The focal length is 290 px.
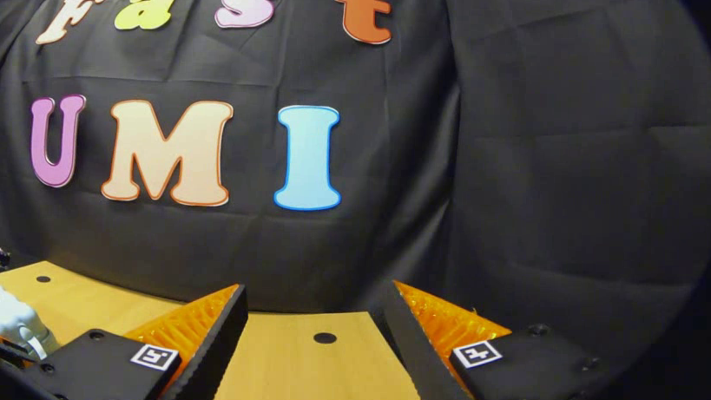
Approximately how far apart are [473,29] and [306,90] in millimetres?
192

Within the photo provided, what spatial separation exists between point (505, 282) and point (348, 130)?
193mm

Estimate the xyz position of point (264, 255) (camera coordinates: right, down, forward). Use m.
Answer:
(-0.065, 0.048, 0.191)

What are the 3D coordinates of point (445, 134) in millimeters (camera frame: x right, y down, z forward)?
(85, -66, 240)

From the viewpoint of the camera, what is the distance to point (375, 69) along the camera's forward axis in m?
0.21

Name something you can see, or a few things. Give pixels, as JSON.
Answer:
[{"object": "suitcase", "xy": [20, 323]}]

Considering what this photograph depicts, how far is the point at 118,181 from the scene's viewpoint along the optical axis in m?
0.15

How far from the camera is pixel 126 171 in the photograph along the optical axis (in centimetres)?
15.3

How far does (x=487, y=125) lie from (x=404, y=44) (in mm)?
113

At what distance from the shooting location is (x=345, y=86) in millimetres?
201

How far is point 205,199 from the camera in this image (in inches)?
6.84

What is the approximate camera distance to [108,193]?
0.15 m

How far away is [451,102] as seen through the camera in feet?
0.79

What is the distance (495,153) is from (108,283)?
0.36 meters

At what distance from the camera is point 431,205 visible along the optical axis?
0.24m

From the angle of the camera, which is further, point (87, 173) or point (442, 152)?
point (442, 152)

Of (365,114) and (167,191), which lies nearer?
(167,191)
